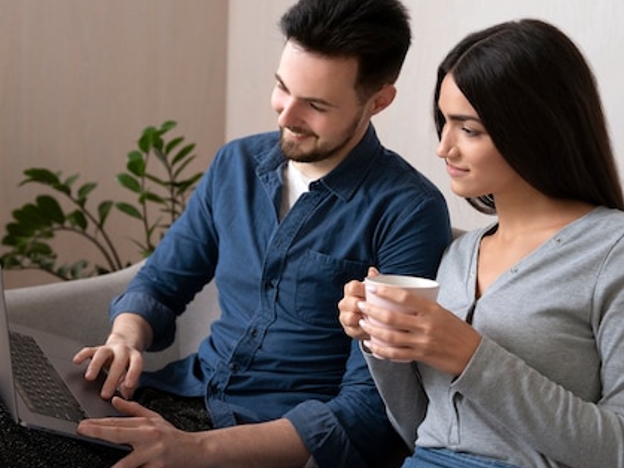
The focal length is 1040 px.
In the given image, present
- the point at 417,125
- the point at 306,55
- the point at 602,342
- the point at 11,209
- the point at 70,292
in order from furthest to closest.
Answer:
the point at 11,209 > the point at 417,125 > the point at 70,292 > the point at 306,55 > the point at 602,342

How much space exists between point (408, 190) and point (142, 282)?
0.51 m

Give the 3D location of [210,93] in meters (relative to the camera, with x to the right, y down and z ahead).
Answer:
(-0.30, -0.42, 3.07)

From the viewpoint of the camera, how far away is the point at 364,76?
1593mm

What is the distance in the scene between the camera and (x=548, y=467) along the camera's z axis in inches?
50.1

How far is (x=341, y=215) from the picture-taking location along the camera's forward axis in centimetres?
160

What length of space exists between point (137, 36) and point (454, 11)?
1.13m

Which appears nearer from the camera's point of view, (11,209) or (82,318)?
(82,318)

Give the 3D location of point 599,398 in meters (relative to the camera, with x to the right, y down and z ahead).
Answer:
(0.35, 0.20, 1.29)

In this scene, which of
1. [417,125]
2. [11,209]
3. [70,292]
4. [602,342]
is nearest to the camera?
[602,342]

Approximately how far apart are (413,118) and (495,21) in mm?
311

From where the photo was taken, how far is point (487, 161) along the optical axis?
1.34m

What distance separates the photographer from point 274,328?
162 cm

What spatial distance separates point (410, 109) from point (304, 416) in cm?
95

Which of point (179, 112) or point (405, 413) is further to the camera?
point (179, 112)

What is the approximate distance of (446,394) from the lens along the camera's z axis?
138 cm

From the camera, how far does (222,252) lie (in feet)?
5.65

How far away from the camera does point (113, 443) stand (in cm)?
135

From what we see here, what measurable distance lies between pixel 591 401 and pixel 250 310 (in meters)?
0.59

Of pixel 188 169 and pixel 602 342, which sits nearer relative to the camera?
pixel 602 342

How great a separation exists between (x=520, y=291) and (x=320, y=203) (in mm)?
396

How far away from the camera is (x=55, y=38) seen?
2.75 metres

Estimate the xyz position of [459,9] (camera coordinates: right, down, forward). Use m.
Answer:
(0.29, -0.44, 2.09)
